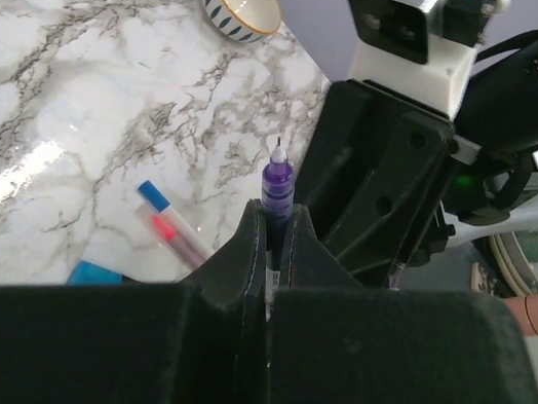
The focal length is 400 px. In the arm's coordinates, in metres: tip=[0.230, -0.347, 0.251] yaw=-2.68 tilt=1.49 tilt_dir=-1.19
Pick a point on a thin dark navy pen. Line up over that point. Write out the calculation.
Thin dark navy pen: at (277, 186)
Going straight down, the gripper lands at: (64, 315)
Error right in the picture: about -0.022 m (as if seen from straight overhead; perspective puts the point's pixel right of the landing spot)
Error up in the picture: about -0.007 m (as if seen from straight overhead; perspective puts the point's pixel above the landing spot)
Picture right, in the arm's axes = (cos(yaw), sin(yaw)) = (cos(-2.68), sin(-2.68)) = (-0.895, -0.445)
Picture up, in the arm's axes = (-sin(yaw), cos(yaw)) = (0.445, -0.895)
Move = error right * picture right + error up * picture up = -0.022 * (-0.895, -0.445) + (-0.007) * (0.445, -0.895) = (0.017, 0.016) m
New position = tip + move = (0.230, -0.347) + (0.017, 0.016) = (0.247, -0.331) m
Length of the move = sqrt(0.017^2 + 0.016^2) = 0.023 m
Lined up to begin with (within 0.02 m)? 0.023 >= 0.02, so no
